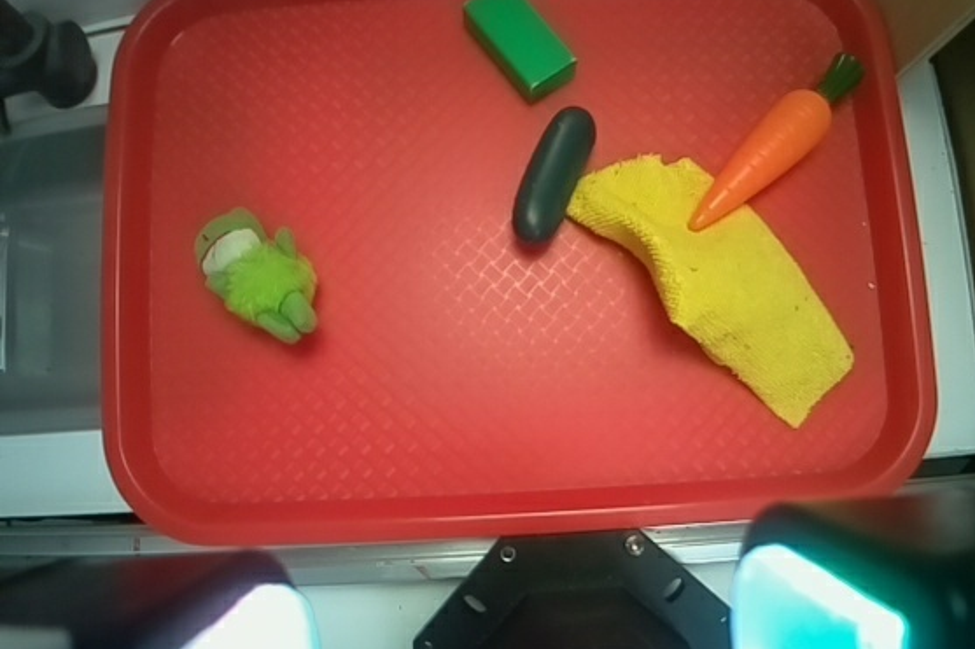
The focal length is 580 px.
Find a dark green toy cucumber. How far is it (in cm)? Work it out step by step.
Position in the image: (554, 174)
Edges: (521, 245), (582, 109)
Apparent size = √((582 - 521)² + (245 - 109)²) = 149 px
Actual size ≈ 7.3 cm
Depth = focal length × actual size / apparent size = 580 × 7.3 / 149 = 28.4 cm
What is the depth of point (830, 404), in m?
0.29
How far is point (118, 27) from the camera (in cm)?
30.5
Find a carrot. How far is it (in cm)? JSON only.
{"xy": [771, 144], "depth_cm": 27.8}
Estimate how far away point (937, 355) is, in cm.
29.9
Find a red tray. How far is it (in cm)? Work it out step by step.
Position in the image: (160, 464)
Edges: (104, 258), (914, 225)
Apparent size = √((914 - 104)² + (258 - 225)²) = 811 px
Actual size ≈ 41.5 cm
Depth = focal length × actual size / apparent size = 580 × 41.5 / 811 = 29.7 cm
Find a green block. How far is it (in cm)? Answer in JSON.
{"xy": [519, 37], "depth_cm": 29.1}
